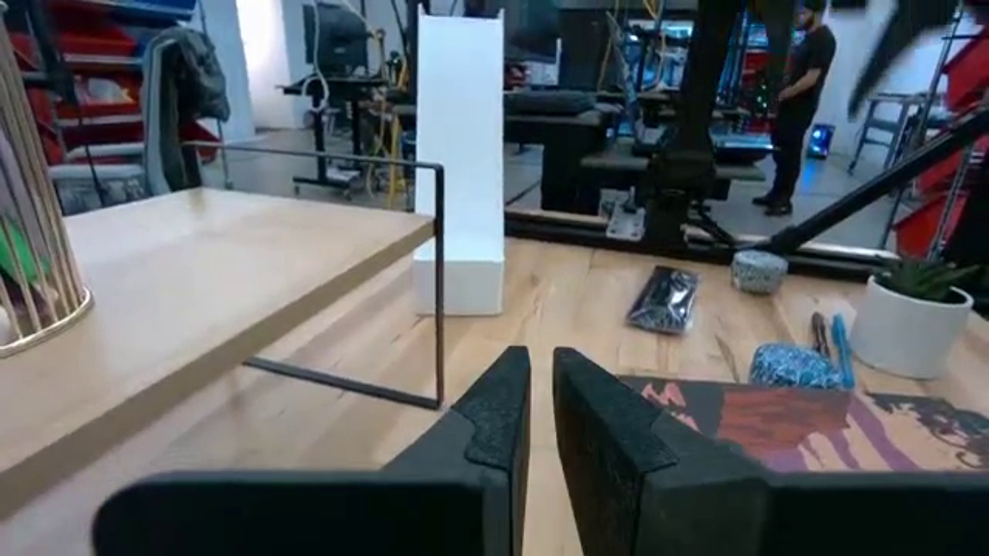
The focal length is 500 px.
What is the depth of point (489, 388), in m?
0.083
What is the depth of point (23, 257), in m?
0.170
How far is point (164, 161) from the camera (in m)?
1.589
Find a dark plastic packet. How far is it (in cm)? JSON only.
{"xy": [660, 314], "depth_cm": 52.7}
